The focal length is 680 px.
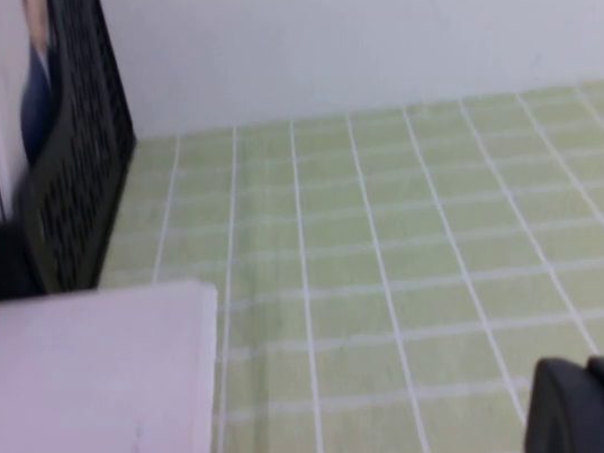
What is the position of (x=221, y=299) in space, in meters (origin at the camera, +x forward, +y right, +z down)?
(0.406, -0.048, 0.044)

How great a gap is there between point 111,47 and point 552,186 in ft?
1.100

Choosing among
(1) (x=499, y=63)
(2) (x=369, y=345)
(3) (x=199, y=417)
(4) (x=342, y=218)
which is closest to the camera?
(3) (x=199, y=417)

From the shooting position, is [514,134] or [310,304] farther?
[514,134]

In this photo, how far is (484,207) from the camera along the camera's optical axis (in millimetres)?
451

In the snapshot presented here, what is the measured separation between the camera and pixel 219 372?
14.24 inches

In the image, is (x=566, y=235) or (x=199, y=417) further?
(x=566, y=235)

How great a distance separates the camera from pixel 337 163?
1.670 ft

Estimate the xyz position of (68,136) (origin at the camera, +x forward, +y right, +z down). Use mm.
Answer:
(395, -135, -52)

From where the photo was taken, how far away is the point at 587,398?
96 mm

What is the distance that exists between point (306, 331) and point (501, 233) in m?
0.143

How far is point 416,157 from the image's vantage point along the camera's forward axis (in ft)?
1.655

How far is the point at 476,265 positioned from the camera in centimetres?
40.8

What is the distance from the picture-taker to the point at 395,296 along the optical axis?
0.394 meters

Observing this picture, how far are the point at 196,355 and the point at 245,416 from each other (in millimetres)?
56

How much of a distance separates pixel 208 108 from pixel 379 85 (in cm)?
14.2

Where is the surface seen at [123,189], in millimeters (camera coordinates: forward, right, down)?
(508, -133, -28)

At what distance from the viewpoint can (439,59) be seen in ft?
1.809

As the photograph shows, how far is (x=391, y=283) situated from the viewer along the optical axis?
40.2cm

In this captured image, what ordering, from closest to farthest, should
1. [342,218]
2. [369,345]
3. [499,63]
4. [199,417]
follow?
[199,417] < [369,345] < [342,218] < [499,63]

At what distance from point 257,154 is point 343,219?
0.112m

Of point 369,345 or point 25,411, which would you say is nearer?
point 25,411
